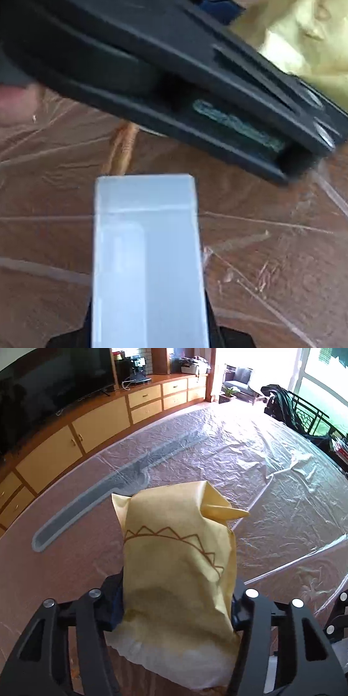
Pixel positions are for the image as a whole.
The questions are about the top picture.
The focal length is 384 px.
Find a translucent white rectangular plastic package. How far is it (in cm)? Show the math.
Location: (148, 324)
Endpoints: (90, 338), (209, 338)
Span in the image = 209 − 90 = 119 px
True span ≈ 2.7 cm
Depth = focal length × true span ÷ span in the image = 384 × 2.7 ÷ 119 = 8.7 cm
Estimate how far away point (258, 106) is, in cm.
8.6
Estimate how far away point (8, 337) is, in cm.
14.8
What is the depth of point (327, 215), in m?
0.14
